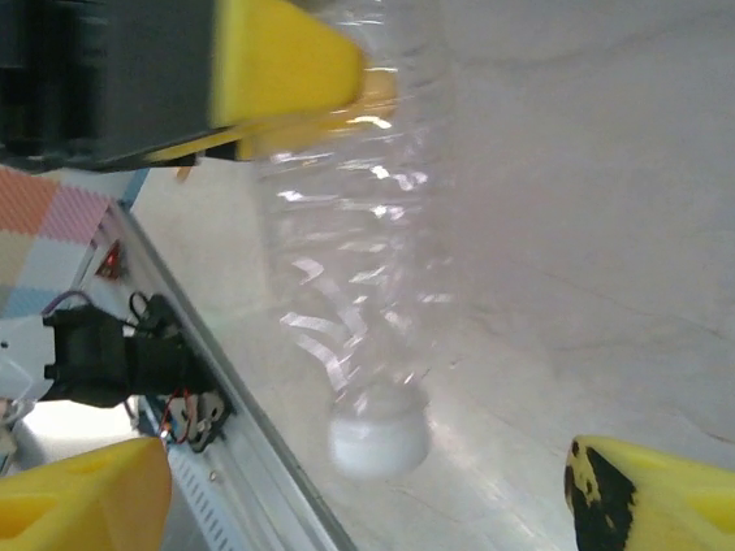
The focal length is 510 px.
Find out if pixel (586, 510) is farther than 20 cm from the camera
Answer in JSON.
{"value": false}
From the camera, how far is pixel (307, 533)? Report lengths in centimetres. Answer in JSON.
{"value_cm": 41.4}
I'm trying to tell which is farther from the camera, pixel (181, 177) or pixel (83, 325). Answer in JSON.
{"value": "pixel (181, 177)"}
When you look at this photo, can you tell me which of the two, pixel (535, 233) or pixel (128, 481), is positioned farther away from the camera that took it? Answer in JSON.
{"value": "pixel (535, 233)"}
